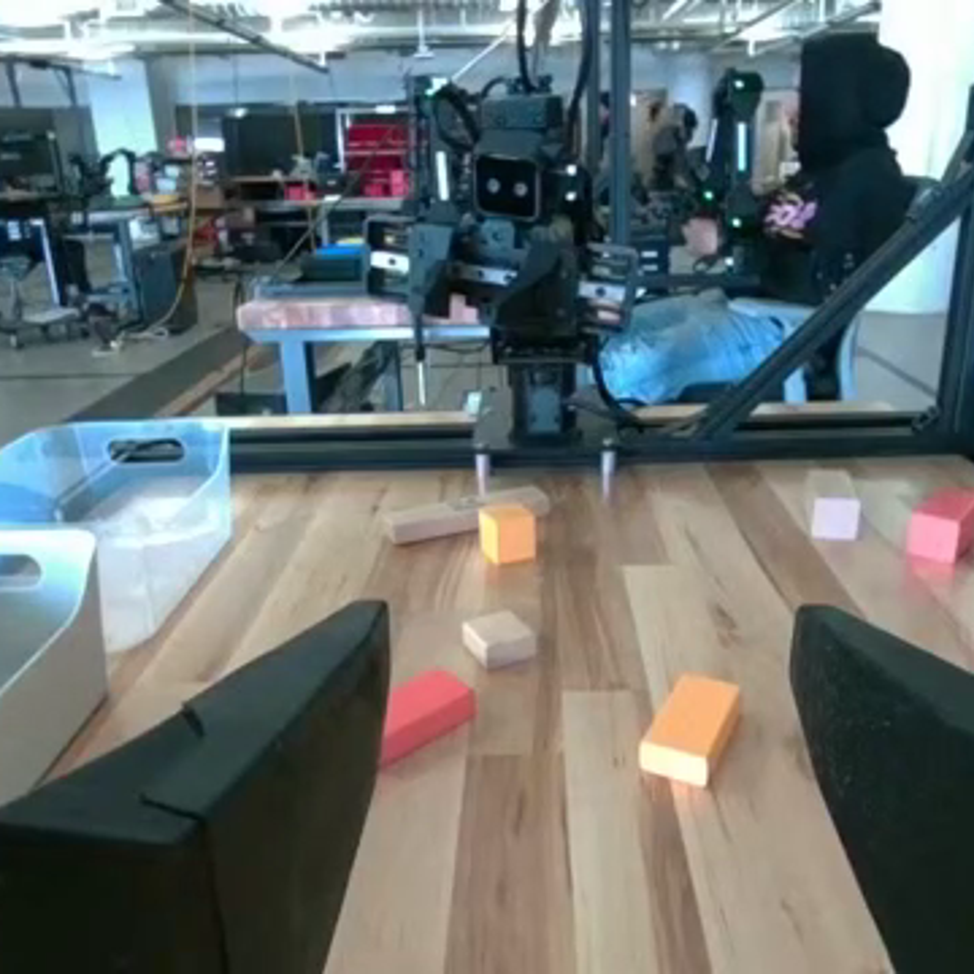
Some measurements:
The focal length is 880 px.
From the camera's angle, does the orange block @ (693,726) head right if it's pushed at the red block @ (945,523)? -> Yes
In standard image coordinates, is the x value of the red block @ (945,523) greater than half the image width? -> Yes
